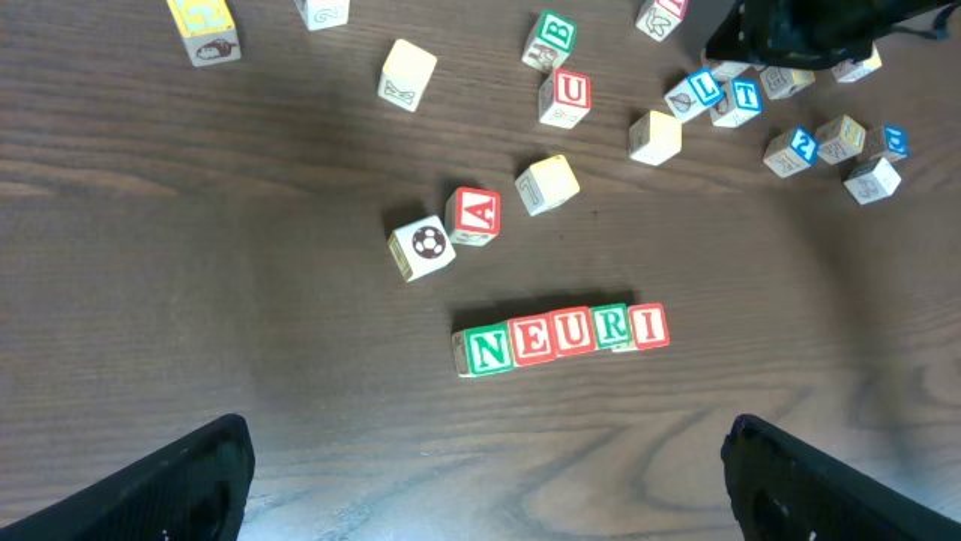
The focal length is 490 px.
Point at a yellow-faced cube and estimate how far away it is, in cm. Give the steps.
Pixel: (655, 129)
Opposite edges: (655, 111), (655, 166)
Size in pixels = 166 - 111 = 55 px
Real size ≈ 4.3 cm
Depth = focal length × real size / size in pixels = 490 × 4.3 / 55 = 38.3 cm
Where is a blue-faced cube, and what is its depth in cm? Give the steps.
Pixel: (792, 149)
Opposite edges: (782, 134), (800, 171)
Size in pixels = √((800 - 782)² + (171 - 134)²) = 41 px
Real size ≈ 3.7 cm
Depth = focal length × real size / size in pixels = 490 × 3.7 / 41 = 44.2 cm
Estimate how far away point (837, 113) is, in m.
0.515
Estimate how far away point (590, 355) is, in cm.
35.8
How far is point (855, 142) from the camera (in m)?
0.467
